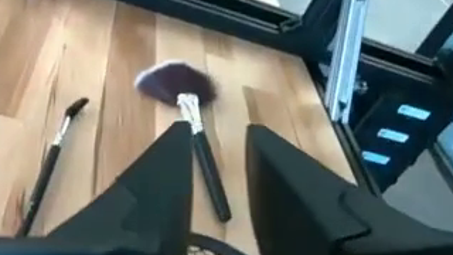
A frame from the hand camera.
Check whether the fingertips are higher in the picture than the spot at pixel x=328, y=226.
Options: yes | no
yes
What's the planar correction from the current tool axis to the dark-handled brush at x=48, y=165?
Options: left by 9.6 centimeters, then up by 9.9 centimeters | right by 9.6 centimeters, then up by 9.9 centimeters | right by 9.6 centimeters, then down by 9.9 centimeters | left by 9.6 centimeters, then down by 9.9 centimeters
left by 9.6 centimeters, then down by 9.9 centimeters
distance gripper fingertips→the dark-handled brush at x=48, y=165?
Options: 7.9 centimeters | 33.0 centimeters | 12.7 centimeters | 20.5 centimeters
20.5 centimeters
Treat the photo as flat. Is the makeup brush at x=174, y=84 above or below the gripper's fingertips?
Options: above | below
above
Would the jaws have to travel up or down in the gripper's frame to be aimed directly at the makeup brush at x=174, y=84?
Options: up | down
down
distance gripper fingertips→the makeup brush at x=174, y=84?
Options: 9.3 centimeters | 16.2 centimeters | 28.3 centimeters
28.3 centimeters
